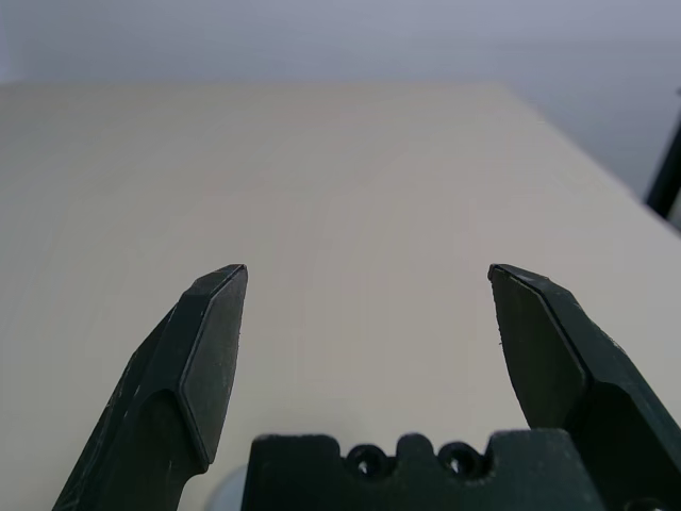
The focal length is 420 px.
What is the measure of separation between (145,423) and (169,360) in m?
0.01

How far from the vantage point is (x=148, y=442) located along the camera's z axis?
0.244 feet

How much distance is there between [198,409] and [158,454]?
0.037 feet

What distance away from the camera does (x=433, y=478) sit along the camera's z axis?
0.06m

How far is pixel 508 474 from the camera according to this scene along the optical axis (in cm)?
5.6

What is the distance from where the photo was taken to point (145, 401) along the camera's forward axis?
75 mm

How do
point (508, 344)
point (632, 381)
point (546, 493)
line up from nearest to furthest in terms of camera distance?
1. point (546, 493)
2. point (632, 381)
3. point (508, 344)

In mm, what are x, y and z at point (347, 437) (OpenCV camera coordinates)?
(6, 86, 199)

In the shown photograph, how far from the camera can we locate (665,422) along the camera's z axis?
0.226 ft

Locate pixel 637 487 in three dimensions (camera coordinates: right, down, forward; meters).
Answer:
(0.051, 0.039, 0.070)

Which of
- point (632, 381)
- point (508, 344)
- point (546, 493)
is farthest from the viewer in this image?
point (508, 344)

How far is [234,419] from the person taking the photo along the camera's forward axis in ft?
0.69

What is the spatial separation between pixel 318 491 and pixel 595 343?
63mm

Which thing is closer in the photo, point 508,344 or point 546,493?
point 546,493

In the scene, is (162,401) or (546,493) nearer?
(546,493)

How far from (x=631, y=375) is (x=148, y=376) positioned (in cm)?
9.0

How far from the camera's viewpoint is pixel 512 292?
4.41 inches

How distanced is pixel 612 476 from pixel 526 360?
0.103ft

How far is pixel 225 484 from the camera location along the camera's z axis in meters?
0.18

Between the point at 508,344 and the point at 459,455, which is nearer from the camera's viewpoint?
the point at 459,455

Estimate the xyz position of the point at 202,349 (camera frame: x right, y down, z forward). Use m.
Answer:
(-0.028, 0.020, 0.090)

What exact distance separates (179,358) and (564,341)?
0.258ft

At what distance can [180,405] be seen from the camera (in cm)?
7.9
